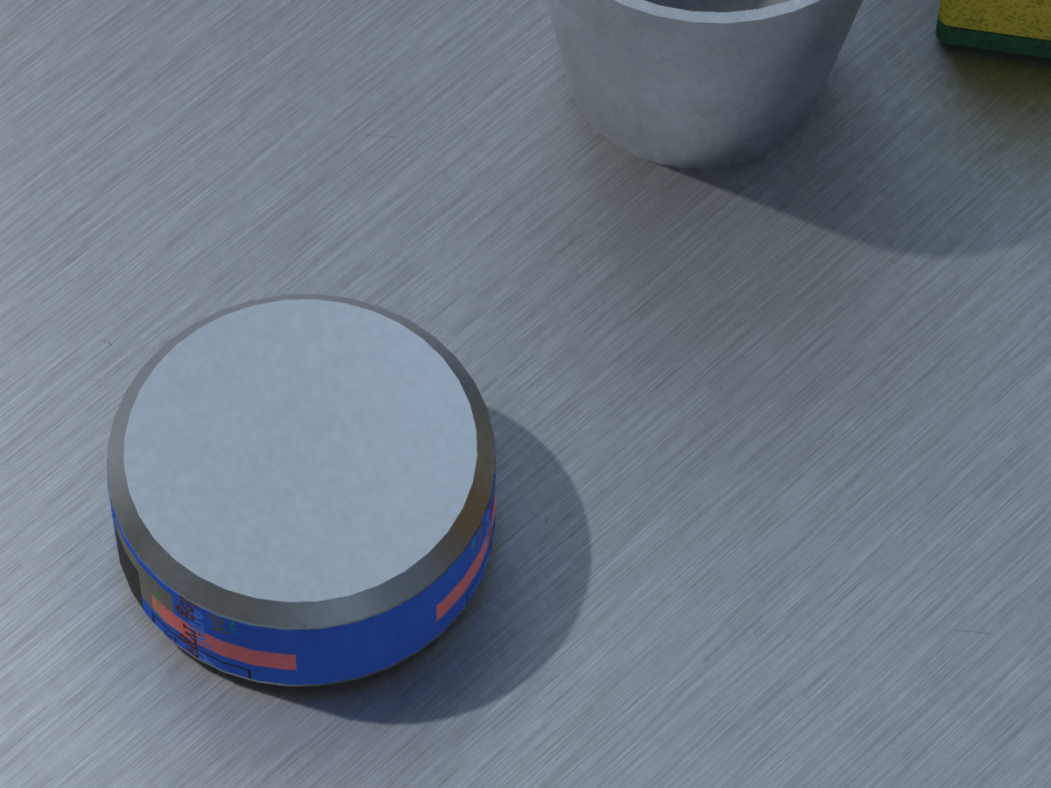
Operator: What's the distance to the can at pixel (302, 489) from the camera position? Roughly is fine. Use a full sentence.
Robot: The can at pixel (302, 489) lies at roughly 35 inches from the camera.
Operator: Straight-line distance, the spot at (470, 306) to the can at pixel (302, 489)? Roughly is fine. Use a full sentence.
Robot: In the real scene, the spot at (470, 306) and the can at pixel (302, 489) are separated by 3 inches, point to point.
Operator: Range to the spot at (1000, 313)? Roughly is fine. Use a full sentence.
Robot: In this image, the depth of the spot at (1000, 313) is roughly 37 inches.
